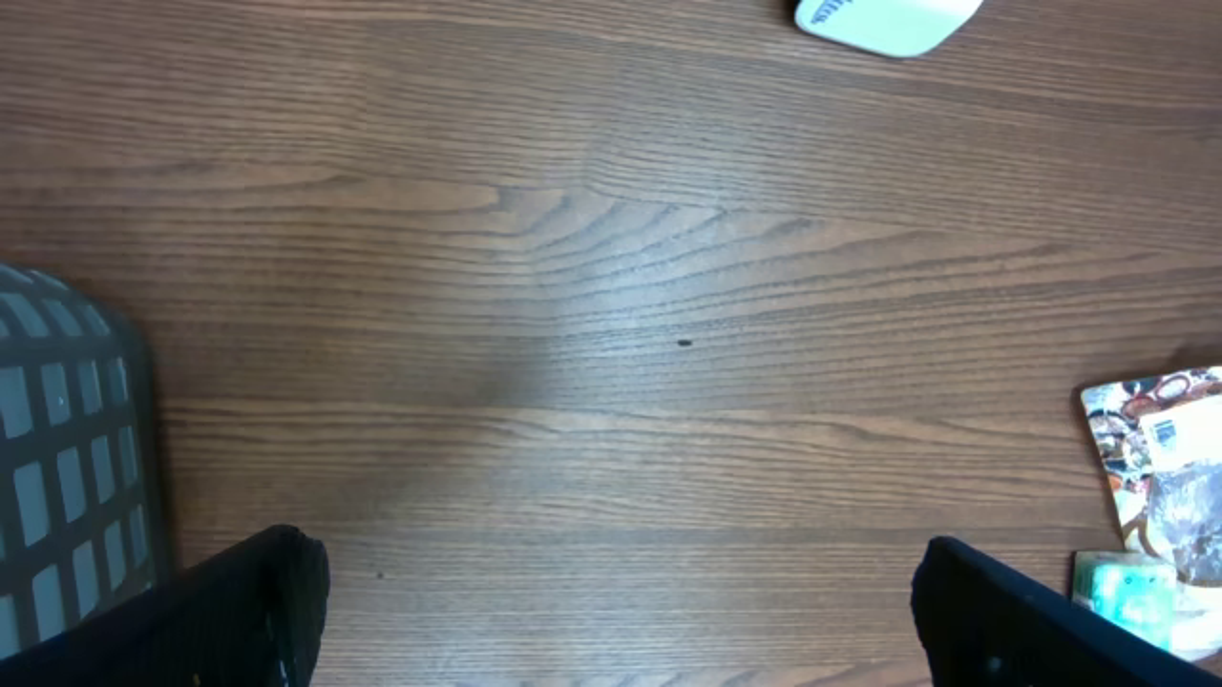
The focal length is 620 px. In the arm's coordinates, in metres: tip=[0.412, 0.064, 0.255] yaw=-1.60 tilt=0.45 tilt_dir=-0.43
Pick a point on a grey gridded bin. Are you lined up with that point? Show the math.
Grey gridded bin: pixel (83, 533)
Where the gripper would land: (526, 385)
Gap right in the picture ≈ -0.171 m
Gap up in the picture ≈ -0.044 m
Picture right, in the arm's axes = (cos(yaw), sin(yaw)) = (cos(-1.60), sin(-1.60)) = (-0.029, -1.000)
Picture up, in the arm's axes = (-sin(yaw), cos(yaw)) = (1.000, -0.029)
Move = gap right × picture right + gap up × picture up = -0.171 × (-0.029, -1.000) + (-0.044) × (1.000, -0.029) = (-0.039, 0.172) m
Target = tip + move = (0.412, 0.064) + (-0.039, 0.172) = (0.373, 0.236) m
Distance to move = √((-0.039)² + 0.172²) = 0.176 m
Lined up (within 0.02 m)? 0.176 ≥ 0.02, so no
